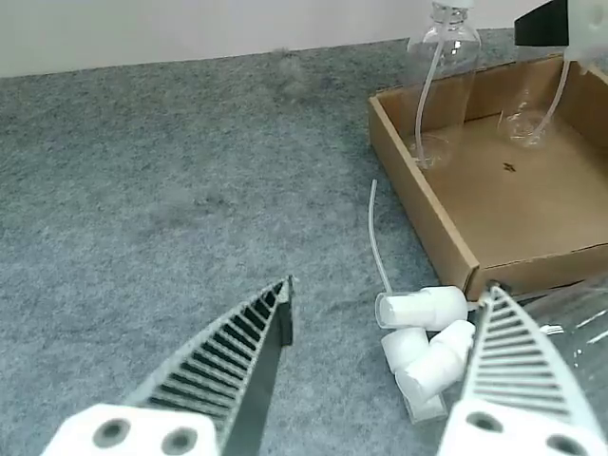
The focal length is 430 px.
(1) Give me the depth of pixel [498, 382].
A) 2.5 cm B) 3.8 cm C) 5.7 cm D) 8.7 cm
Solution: D)
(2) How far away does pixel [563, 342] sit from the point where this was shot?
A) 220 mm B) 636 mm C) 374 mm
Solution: A)
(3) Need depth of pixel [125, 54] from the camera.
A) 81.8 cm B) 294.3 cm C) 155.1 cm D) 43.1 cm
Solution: D)
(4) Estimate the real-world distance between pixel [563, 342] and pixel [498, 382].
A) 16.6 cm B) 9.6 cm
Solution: A)
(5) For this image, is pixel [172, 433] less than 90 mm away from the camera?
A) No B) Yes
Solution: B)
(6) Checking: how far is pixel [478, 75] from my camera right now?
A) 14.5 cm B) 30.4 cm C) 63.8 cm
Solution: B)
